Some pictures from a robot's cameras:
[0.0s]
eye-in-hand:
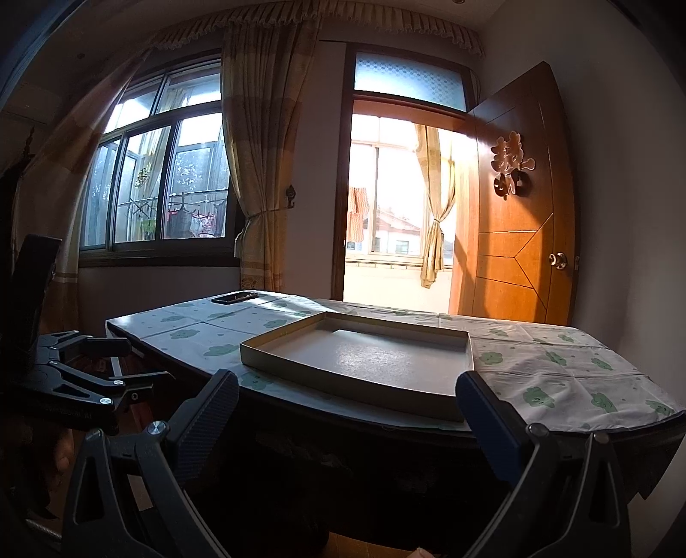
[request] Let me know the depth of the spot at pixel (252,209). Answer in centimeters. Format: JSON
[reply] {"answer_cm": 123.5}
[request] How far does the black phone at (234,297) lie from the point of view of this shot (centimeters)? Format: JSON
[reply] {"answer_cm": 78.2}
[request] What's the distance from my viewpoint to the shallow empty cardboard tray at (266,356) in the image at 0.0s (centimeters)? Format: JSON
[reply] {"answer_cm": 32.7}
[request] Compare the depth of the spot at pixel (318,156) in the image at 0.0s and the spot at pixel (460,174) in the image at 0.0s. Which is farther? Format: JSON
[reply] {"answer": "spot at pixel (460,174) in the image at 0.0s"}
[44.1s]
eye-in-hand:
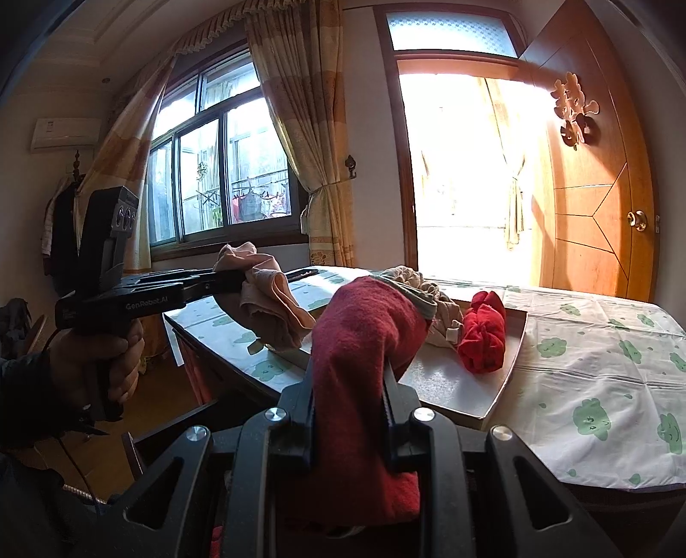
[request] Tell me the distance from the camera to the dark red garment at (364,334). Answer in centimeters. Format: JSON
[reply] {"answer_cm": 9.9}
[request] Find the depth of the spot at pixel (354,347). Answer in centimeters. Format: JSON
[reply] {"answer_cm": 9.4}
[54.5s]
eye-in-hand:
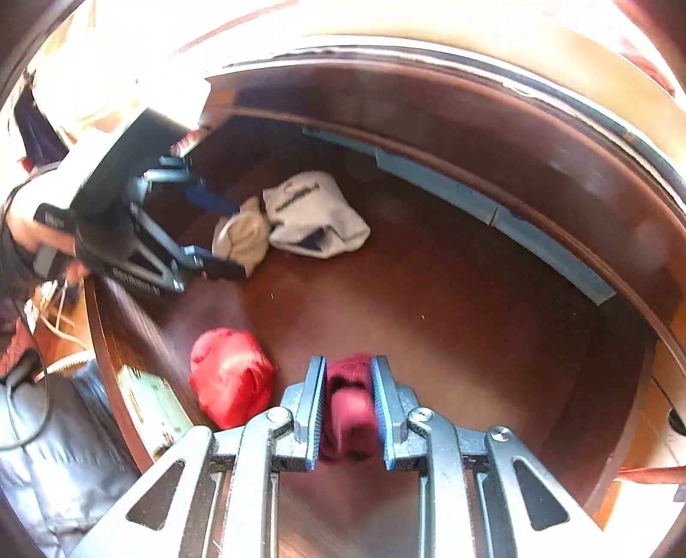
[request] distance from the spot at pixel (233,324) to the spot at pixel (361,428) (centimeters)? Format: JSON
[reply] {"answer_cm": 11.4}
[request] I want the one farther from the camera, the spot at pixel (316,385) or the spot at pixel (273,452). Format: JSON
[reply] {"answer": "spot at pixel (316,385)"}
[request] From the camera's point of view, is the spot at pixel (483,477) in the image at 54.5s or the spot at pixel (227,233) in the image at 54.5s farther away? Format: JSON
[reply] {"answer": "spot at pixel (227,233) in the image at 54.5s"}
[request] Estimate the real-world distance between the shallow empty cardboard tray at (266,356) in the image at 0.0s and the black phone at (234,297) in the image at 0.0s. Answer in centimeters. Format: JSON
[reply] {"answer_cm": 52.3}
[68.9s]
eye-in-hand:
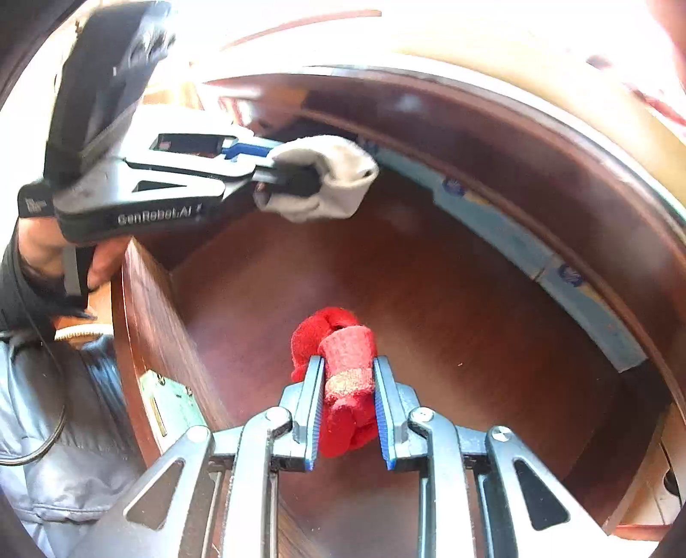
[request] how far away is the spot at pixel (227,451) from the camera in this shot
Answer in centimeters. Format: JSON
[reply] {"answer_cm": 6.7}
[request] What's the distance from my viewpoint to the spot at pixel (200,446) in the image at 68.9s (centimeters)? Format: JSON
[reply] {"answer_cm": 6.2}
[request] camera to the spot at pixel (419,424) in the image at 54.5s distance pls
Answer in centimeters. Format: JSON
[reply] {"answer_cm": 7.5}
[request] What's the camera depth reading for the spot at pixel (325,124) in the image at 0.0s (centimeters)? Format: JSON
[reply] {"answer_cm": 125.8}
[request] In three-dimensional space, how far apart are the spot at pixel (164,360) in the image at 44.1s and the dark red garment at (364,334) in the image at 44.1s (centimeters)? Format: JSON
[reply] {"answer_cm": 238.8}
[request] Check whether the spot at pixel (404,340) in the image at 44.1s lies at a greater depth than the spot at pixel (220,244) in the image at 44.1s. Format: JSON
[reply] {"answer": false}
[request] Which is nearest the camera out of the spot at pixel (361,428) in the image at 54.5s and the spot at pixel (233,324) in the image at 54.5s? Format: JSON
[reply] {"answer": "spot at pixel (361,428) in the image at 54.5s"}
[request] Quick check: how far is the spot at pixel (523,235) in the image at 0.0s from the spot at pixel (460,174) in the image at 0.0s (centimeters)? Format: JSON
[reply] {"answer_cm": 83.0}
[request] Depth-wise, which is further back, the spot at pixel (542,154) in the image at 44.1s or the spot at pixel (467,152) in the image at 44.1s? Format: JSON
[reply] {"answer": "spot at pixel (467,152) in the image at 44.1s"}
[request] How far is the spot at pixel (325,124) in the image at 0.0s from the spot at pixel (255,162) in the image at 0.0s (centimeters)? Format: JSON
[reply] {"answer_cm": 45.9}
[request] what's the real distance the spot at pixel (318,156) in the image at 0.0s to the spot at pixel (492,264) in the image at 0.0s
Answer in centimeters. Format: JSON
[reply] {"answer_cm": 108.6}
